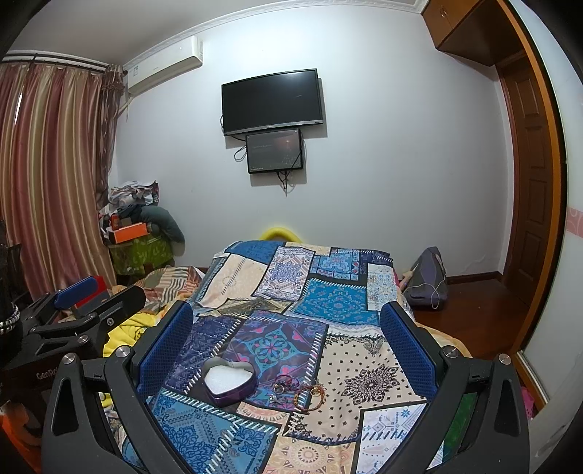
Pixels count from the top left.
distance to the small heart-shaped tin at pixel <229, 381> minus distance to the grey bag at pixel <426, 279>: -1.00 m
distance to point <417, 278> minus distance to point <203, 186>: -0.36 m
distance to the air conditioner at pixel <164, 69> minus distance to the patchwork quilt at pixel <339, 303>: 0.66 m
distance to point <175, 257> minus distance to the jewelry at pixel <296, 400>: 1.67 m
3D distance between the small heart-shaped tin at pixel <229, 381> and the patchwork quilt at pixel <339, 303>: 0.49 m
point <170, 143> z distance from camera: 1.68 m
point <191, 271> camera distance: 1.22 m
